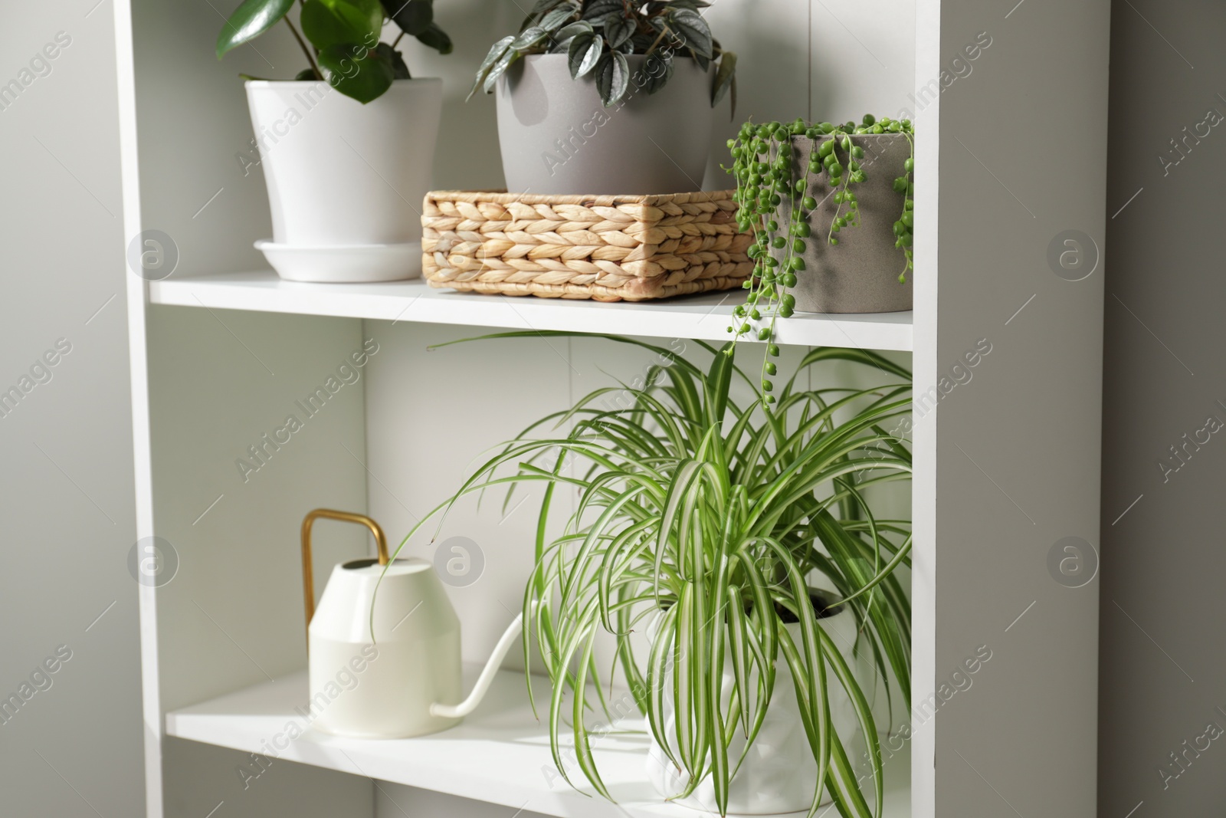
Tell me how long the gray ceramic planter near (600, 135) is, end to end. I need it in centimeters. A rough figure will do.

19 centimeters.

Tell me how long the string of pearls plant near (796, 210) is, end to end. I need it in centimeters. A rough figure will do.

24 centimeters.

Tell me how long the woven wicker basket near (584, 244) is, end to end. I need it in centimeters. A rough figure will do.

28 centimeters.

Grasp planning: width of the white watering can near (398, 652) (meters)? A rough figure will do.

0.24 meters.

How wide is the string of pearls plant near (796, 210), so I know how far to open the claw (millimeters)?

166 millimeters.

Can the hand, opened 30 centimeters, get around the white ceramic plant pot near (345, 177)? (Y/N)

Y.

